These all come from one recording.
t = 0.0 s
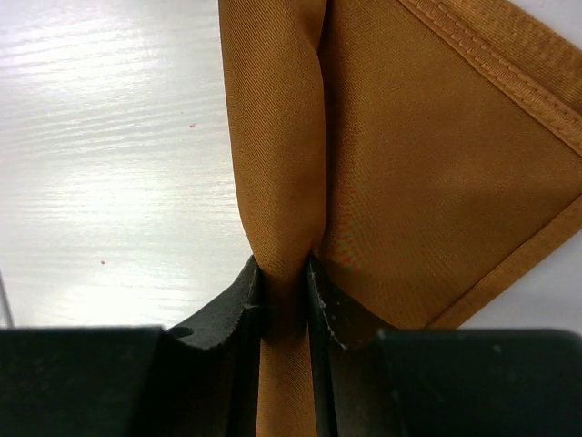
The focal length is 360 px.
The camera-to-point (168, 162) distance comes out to 165 mm.
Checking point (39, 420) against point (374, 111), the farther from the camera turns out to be point (374, 111).
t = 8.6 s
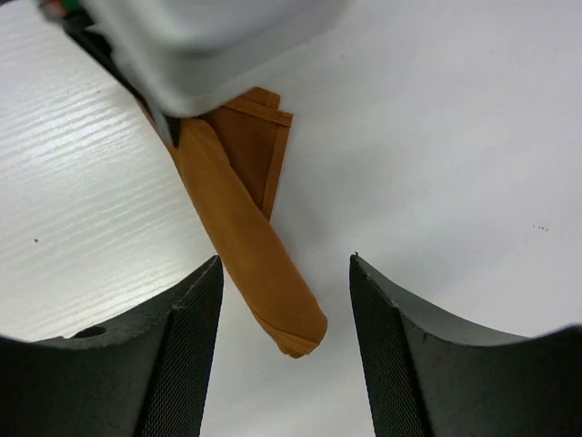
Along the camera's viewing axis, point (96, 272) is 217 mm out.
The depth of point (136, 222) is 221 mm.
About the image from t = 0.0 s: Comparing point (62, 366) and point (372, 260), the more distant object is point (372, 260).
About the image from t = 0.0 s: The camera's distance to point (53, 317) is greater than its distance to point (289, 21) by 108 mm.
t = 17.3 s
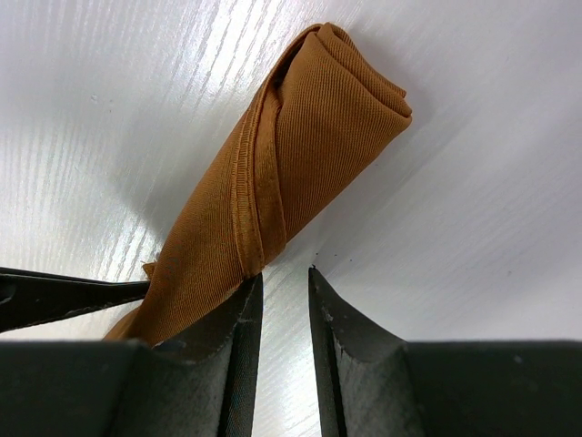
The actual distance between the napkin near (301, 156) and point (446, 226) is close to 59 mm.
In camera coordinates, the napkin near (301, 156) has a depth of 110 mm.
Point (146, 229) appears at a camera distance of 168 mm.
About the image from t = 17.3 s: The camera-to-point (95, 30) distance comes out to 128 mm.
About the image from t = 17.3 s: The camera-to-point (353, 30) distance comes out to 106 mm.
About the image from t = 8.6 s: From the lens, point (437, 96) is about 255 mm away.
